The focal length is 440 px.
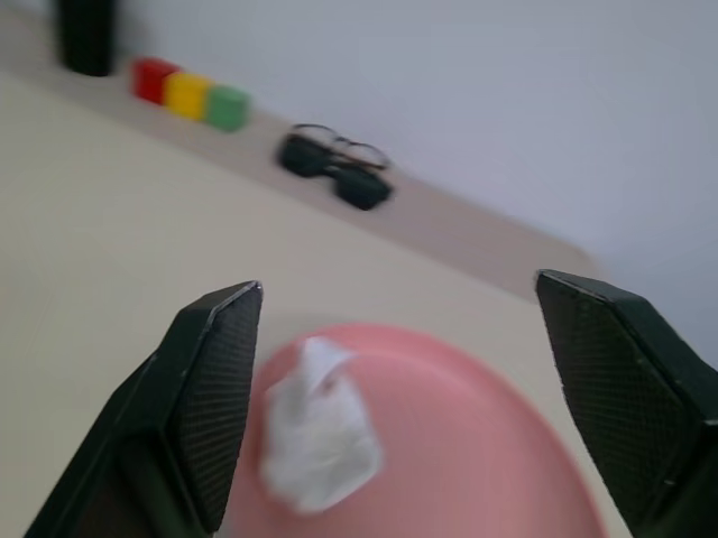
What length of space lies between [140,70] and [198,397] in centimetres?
56.6

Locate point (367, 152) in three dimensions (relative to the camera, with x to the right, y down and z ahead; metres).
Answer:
(0.017, -0.165, 0.637)

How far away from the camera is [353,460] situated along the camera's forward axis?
225 millimetres

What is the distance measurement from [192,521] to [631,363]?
70 mm

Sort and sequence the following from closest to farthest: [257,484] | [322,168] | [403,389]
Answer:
[257,484]
[403,389]
[322,168]

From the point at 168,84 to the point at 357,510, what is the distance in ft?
1.662

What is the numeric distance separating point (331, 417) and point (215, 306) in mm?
176

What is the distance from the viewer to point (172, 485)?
60mm

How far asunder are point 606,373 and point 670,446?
0.049ft

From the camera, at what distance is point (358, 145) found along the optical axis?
633 mm

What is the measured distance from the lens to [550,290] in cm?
9.5

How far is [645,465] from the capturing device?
65 millimetres

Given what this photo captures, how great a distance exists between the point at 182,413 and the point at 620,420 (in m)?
0.067

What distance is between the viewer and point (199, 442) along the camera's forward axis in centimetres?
6.5

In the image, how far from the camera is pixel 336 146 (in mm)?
628

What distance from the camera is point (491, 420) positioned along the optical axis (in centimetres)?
29.3

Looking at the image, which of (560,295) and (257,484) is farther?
(257,484)

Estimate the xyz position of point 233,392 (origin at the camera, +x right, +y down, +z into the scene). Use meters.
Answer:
(-0.022, 0.023, 0.081)

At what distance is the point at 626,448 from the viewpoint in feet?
0.228

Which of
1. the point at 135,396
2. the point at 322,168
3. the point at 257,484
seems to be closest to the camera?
the point at 135,396

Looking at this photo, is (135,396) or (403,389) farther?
(403,389)

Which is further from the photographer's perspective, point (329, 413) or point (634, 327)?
point (329, 413)

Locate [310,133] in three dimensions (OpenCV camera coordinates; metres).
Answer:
(-0.066, -0.193, 0.639)
